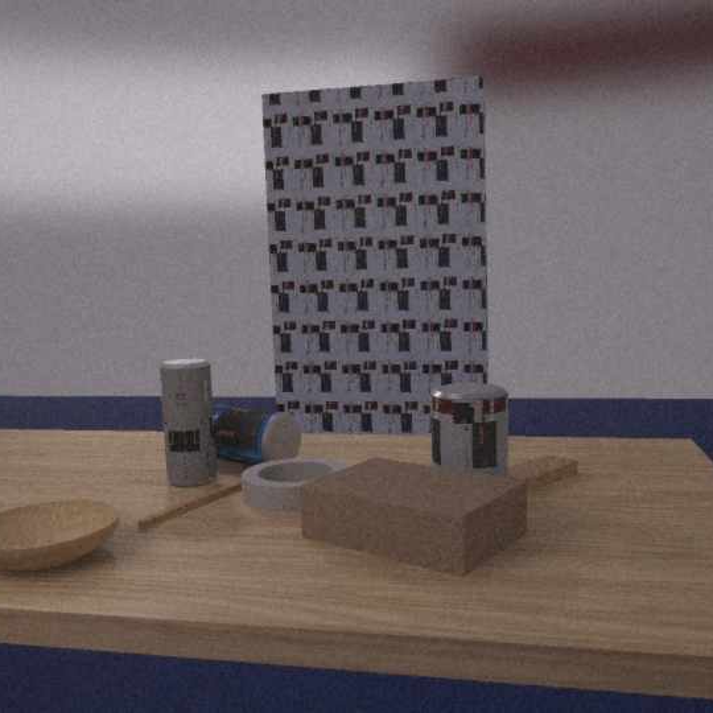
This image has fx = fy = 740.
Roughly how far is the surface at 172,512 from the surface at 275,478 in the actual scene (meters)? 0.13
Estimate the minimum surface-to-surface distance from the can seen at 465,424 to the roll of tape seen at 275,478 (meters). 0.09
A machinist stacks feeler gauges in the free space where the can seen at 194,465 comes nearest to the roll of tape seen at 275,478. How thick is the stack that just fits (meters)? 0.05
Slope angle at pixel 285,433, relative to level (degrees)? 90
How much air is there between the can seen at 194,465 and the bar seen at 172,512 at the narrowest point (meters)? 0.04
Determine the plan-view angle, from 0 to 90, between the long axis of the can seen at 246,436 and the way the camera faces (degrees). 53
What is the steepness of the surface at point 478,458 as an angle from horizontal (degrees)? 90
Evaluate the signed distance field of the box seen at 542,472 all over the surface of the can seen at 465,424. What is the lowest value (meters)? 0.01
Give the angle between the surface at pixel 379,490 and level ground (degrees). 0
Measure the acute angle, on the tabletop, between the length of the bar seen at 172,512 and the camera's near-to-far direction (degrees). 32
